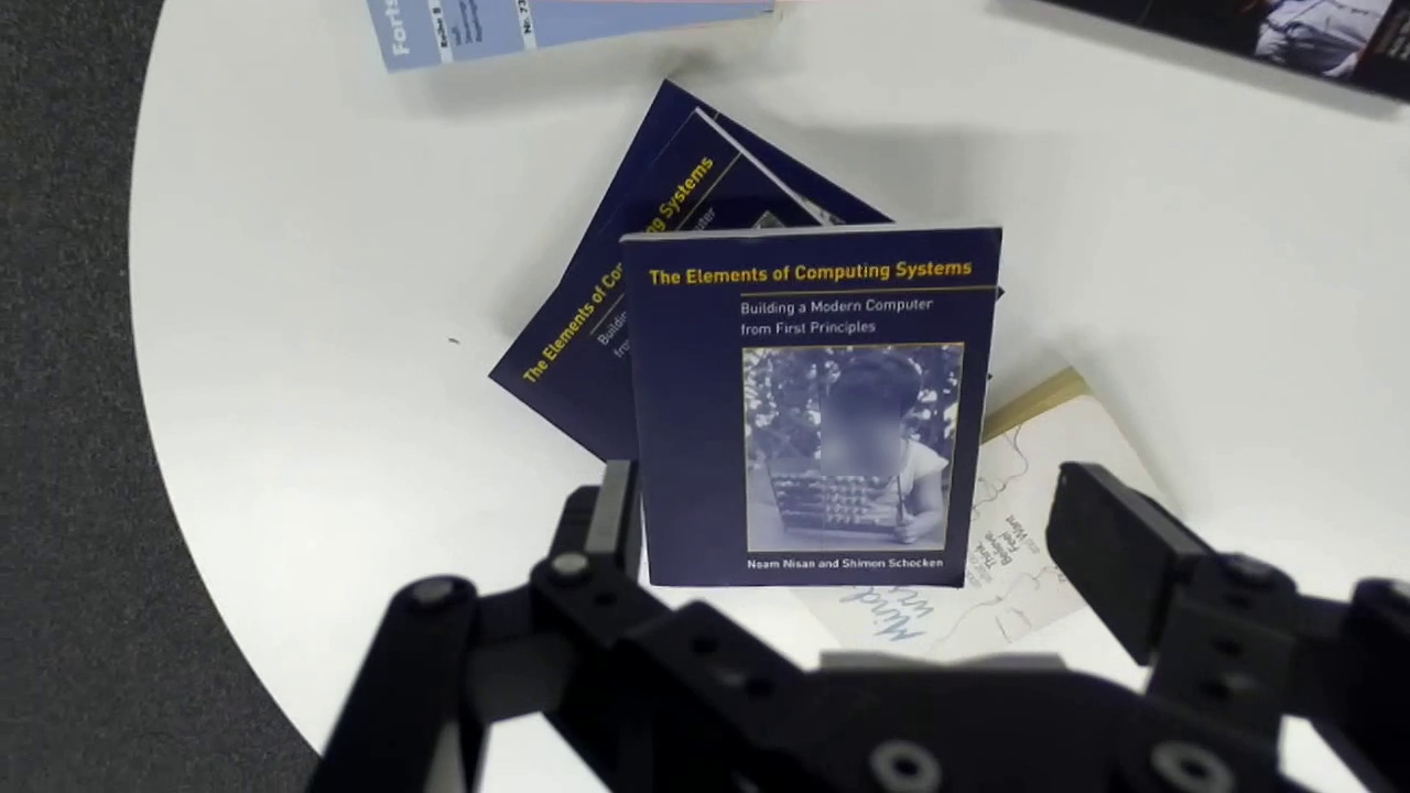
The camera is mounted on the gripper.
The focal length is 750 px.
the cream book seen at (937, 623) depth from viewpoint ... 20.9 inches
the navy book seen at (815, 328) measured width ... 7.8 inches
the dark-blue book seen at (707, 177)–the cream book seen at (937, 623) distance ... 13.6 inches
